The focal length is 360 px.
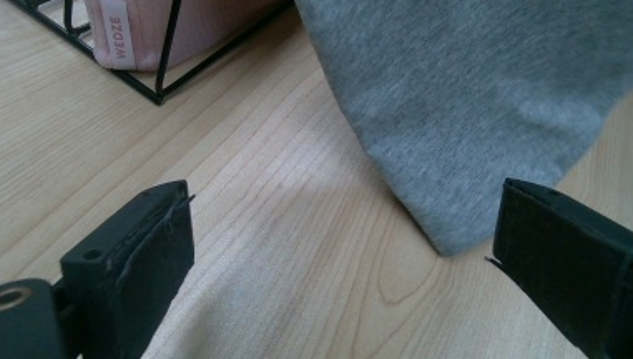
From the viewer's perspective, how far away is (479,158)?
15.4 cm

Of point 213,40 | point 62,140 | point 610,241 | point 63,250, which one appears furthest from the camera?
point 213,40

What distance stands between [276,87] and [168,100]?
58 mm

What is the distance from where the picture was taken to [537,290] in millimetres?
81

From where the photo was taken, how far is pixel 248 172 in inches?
6.67

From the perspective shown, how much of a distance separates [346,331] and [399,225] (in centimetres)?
5.5

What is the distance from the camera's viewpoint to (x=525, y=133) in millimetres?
149

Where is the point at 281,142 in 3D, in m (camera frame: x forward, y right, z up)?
(0.182, -0.018, 0.019)

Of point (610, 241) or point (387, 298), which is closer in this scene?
point (610, 241)

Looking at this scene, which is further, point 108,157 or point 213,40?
point 213,40

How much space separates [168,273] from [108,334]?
0.019 metres

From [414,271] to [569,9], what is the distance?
114 mm

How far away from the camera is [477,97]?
0.472 ft

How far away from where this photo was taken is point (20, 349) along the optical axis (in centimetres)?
4.6

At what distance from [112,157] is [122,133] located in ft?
0.043

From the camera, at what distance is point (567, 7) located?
124 millimetres

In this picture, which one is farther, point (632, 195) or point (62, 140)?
point (632, 195)

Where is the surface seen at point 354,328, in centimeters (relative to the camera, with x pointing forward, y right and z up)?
(14.4, 1.5, -5.9)

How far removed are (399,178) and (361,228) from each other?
0.095 ft

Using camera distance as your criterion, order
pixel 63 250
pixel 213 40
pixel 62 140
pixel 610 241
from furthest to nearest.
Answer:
pixel 213 40
pixel 62 140
pixel 63 250
pixel 610 241

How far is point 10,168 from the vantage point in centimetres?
14.7

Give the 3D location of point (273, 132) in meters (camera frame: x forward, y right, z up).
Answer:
(0.184, -0.022, 0.024)

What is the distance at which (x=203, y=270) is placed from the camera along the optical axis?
0.468 feet
